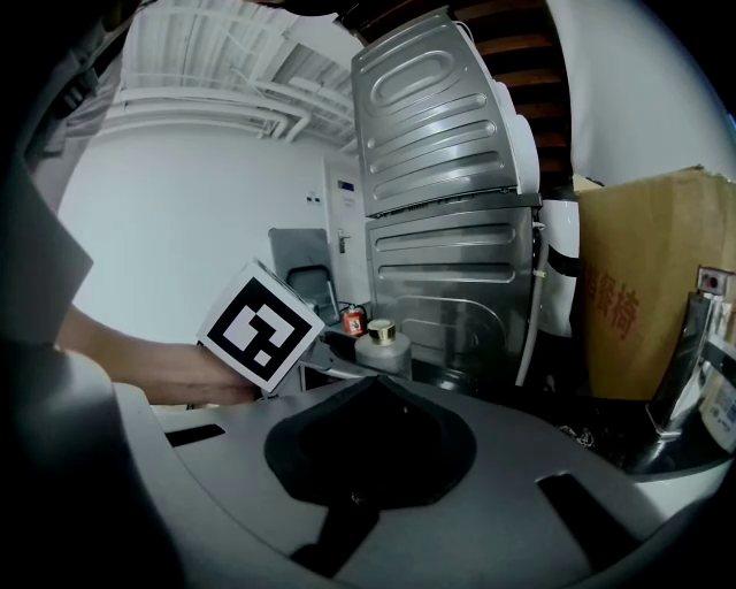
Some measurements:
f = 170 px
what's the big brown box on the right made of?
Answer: Cardboard, by the look of it
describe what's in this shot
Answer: A wide-angle view of a room with a hand near a black-and-white marker cube, tall ribbed metal panels, a big box on the right and a door at the back.
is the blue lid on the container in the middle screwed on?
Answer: The lid on that container is gold, not blue, and I can't tell if it's screwed on.
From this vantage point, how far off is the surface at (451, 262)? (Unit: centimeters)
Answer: 43.2 cm
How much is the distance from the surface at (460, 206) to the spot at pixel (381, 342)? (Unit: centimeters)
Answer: 39.3 cm
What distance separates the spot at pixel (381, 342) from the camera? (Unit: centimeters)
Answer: 18.1 cm
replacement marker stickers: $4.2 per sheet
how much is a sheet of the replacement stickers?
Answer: A sheet costs $4.2.
